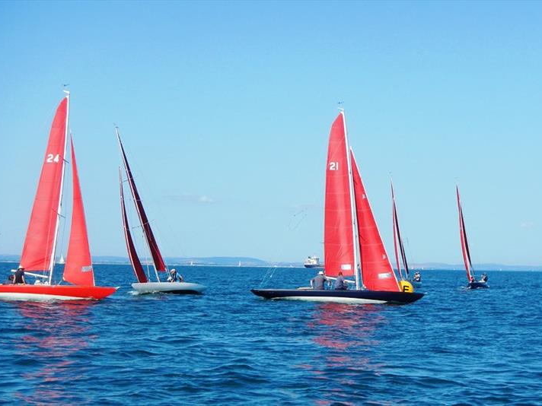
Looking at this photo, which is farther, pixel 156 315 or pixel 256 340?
pixel 156 315

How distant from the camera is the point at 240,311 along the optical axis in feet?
120

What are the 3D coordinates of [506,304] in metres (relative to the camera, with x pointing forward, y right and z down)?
(47.92, 16.89, 7.29)

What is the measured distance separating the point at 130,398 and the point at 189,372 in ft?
10.8

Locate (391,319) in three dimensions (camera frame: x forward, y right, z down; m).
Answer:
(31.70, 5.71, 5.53)

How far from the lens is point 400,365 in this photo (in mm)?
19264

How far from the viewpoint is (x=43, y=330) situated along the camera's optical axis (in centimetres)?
2509

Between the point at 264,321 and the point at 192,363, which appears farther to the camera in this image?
the point at 264,321

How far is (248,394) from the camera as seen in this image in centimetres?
1543

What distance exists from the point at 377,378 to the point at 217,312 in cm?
1969

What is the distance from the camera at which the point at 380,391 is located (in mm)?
15737

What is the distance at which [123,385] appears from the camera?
15.8m

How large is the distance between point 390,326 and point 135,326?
10756 millimetres

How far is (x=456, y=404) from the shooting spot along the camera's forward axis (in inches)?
574

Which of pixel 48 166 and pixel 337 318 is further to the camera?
pixel 48 166

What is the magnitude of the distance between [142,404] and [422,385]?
6.82m

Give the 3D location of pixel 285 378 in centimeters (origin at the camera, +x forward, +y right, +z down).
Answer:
(1715, 36, 448)

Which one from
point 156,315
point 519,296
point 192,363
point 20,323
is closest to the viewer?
point 192,363

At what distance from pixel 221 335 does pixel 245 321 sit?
529cm

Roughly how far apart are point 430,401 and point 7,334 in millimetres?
15843

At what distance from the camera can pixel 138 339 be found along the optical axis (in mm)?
23650

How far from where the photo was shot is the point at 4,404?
1386 cm

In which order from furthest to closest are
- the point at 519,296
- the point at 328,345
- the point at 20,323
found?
the point at 519,296
the point at 20,323
the point at 328,345
